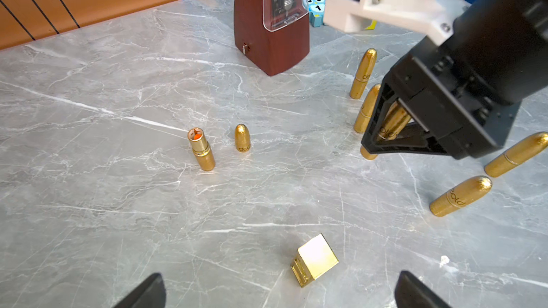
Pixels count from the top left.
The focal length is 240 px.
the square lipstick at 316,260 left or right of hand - Right.
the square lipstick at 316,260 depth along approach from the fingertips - 5.8 cm.
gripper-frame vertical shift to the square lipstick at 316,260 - Down by 5.8 cm.
